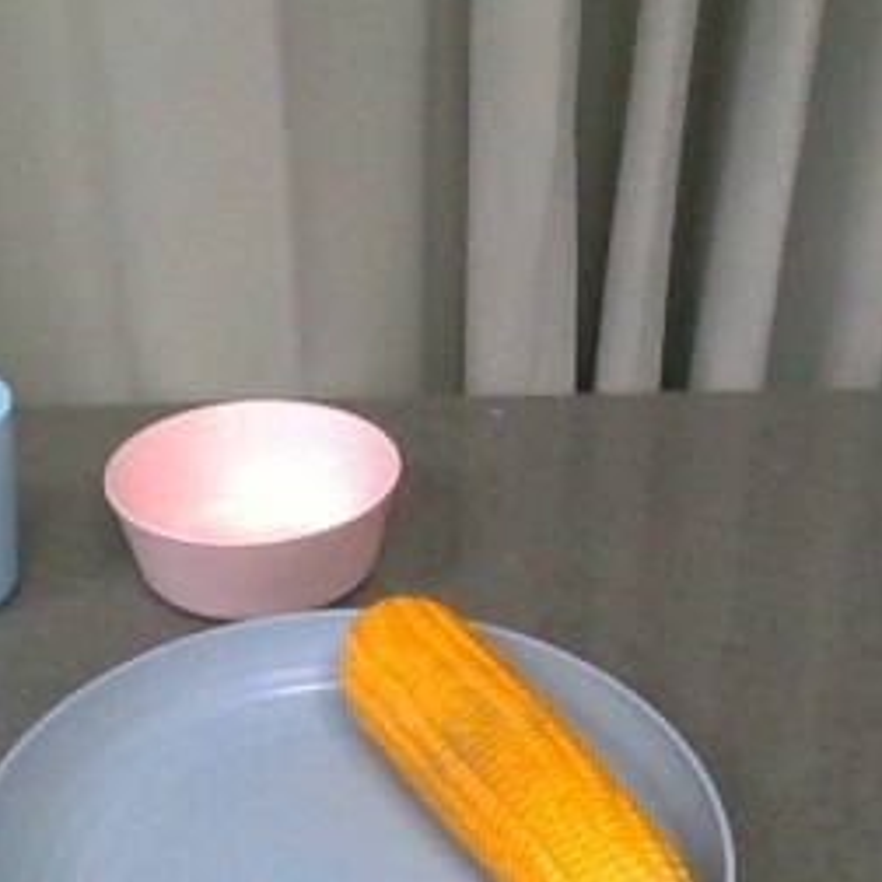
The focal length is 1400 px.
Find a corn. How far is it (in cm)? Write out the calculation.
Location: (491, 754)
Edges: (462, 837), (574, 732)
Size in pixels = √((574 − 462)² + (837 − 732)²) = 154 px
Physical size ≈ 4.6 cm
Distance from the camera = focal length × physical size ÷ size in pixels = 1400 × 4.6 ÷ 154 = 41.8 cm
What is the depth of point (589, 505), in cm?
64.7
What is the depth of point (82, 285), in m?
0.722
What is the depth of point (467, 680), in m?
0.441
